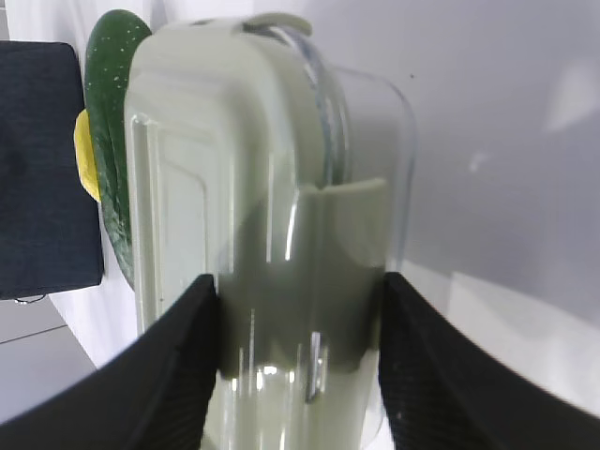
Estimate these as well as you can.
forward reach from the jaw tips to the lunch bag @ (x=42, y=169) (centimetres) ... 29.5
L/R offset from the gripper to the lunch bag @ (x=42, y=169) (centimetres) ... left: 22.0
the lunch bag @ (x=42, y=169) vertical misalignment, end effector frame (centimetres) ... down: 6.5
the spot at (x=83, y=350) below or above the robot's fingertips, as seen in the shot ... below
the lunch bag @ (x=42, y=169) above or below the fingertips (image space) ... above
